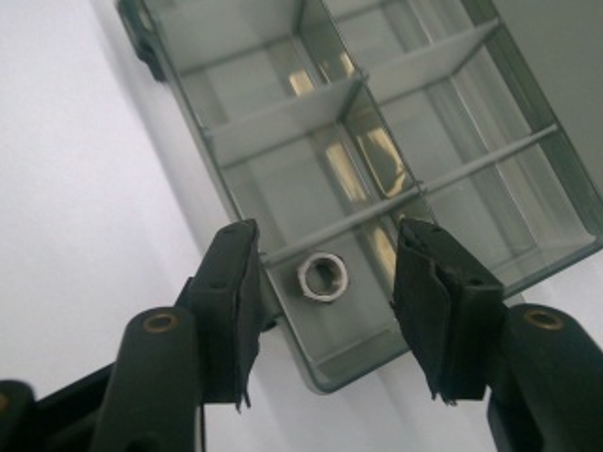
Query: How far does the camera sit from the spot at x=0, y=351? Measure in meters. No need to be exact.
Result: 0.16 m
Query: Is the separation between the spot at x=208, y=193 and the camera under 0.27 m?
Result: yes
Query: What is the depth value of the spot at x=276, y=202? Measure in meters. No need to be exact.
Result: 0.18 m
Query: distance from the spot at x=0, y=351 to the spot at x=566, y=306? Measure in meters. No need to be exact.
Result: 0.25 m
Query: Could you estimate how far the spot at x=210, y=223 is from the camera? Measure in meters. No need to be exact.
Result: 0.18 m
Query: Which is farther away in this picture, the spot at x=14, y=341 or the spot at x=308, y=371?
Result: the spot at x=14, y=341
